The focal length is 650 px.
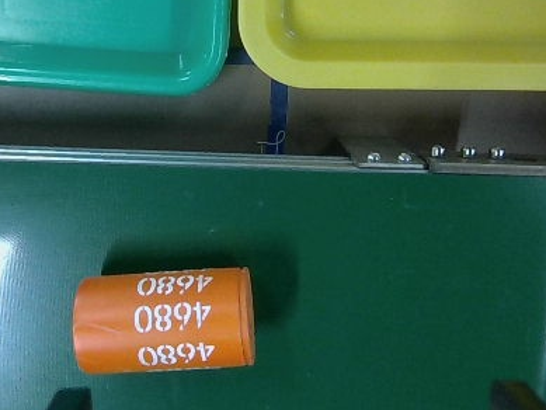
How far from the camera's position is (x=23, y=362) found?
0.34 meters

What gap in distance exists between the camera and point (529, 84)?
34.1cm

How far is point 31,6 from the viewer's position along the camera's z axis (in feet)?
1.14

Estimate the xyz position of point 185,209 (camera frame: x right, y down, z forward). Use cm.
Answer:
(-4.2, 0.2, 31.7)

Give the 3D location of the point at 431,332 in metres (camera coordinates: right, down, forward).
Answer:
(0.080, 0.064, 0.339)

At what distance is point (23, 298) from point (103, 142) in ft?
0.32

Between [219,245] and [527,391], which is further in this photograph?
[219,245]

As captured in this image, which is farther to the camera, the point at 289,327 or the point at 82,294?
the point at 289,327

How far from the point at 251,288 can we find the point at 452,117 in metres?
0.15

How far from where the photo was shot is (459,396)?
1.146ft

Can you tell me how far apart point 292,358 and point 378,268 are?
65 mm

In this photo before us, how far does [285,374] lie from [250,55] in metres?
0.17

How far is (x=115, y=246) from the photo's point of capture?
1.057 ft

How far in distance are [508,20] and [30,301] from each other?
295 millimetres

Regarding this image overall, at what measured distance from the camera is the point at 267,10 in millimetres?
328

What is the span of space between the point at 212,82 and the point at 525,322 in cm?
20.1

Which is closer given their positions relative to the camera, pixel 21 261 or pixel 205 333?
pixel 205 333

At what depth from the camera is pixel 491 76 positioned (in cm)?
33.9

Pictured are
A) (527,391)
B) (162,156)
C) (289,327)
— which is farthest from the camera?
(289,327)

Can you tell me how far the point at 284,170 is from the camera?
0.31 m

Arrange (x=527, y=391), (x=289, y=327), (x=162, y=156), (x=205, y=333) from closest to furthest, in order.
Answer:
(x=527, y=391) → (x=205, y=333) → (x=162, y=156) → (x=289, y=327)

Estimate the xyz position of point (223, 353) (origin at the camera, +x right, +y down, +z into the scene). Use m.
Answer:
(-0.022, 0.066, 0.296)

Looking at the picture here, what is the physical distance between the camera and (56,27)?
0.35 m
